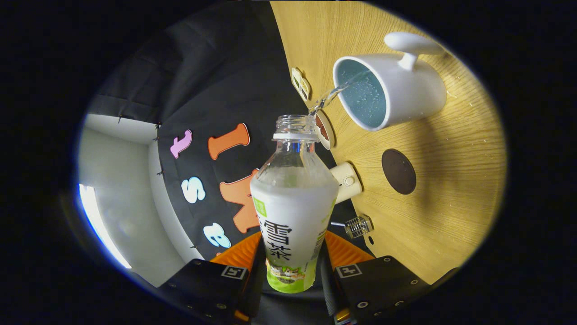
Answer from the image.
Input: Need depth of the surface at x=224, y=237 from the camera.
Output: 0.822 m
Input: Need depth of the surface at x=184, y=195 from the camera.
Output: 0.899 m
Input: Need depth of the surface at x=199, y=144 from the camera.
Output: 0.856 m
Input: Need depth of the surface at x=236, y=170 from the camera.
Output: 0.789 m
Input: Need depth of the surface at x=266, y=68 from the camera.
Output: 0.784 m
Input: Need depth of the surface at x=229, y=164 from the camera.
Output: 0.800 m
